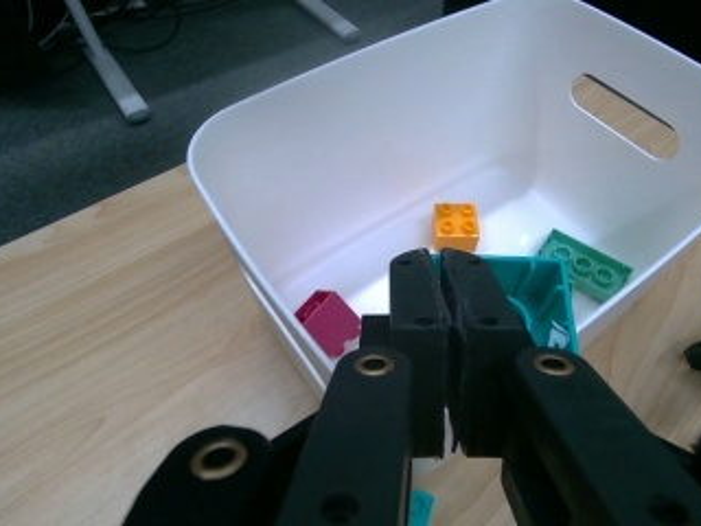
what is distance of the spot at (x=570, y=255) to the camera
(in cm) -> 33.2 cm.
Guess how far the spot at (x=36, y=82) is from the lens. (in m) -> 1.580 m.
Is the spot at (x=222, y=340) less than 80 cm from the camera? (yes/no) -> Yes.
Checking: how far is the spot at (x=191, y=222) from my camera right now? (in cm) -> 38.7 cm.
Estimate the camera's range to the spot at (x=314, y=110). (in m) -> 0.264 m.
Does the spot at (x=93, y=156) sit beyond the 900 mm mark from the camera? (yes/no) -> Yes.
